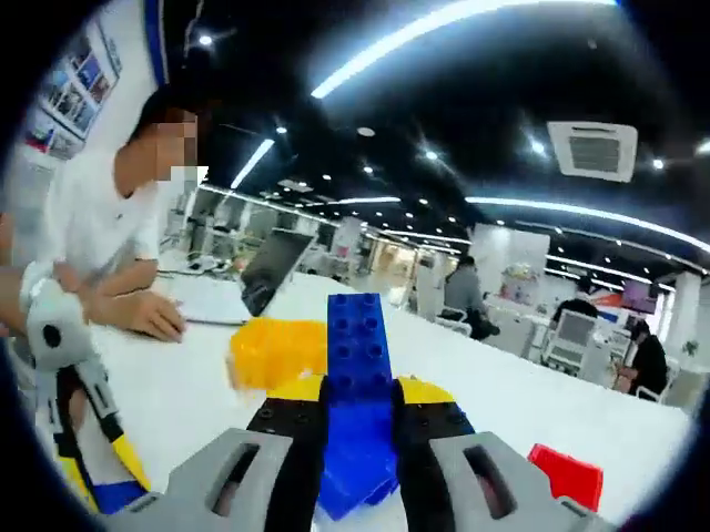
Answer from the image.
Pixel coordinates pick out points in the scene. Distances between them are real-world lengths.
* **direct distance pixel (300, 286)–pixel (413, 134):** 2.61m
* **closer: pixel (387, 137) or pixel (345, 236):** Pixel (387, 137)
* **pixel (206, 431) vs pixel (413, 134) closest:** Pixel (206, 431)
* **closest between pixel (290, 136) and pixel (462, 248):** Pixel (290, 136)
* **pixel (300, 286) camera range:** 1.13m
